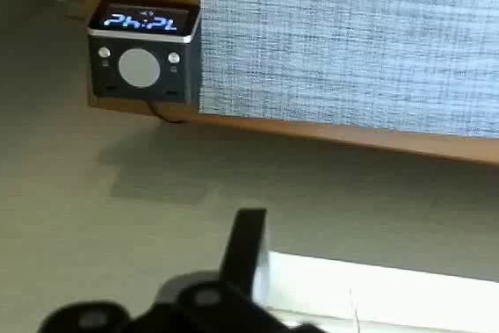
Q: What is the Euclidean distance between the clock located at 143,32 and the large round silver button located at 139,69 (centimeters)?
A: 3.6
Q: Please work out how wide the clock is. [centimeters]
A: 10.3
